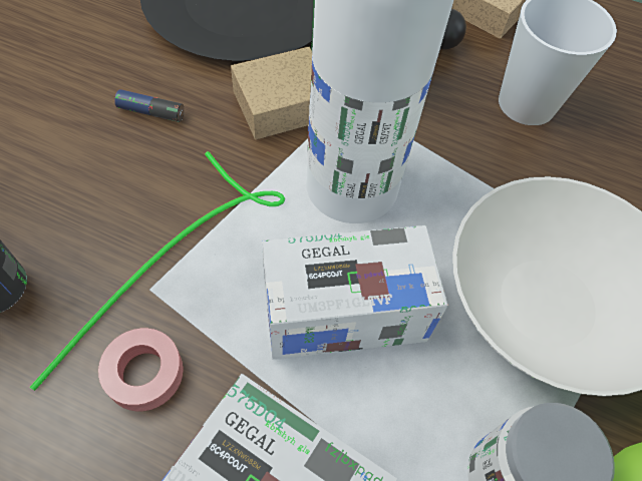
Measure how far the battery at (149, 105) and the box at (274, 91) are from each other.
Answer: About 123 mm
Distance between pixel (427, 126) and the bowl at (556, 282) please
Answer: About 200 mm
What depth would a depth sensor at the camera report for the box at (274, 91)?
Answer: About 559 mm
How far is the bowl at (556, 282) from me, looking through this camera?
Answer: About 507 mm
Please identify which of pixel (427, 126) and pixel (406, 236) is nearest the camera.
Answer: Pixel (406, 236)
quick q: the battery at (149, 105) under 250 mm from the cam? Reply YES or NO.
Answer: NO
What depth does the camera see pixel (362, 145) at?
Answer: About 437 mm
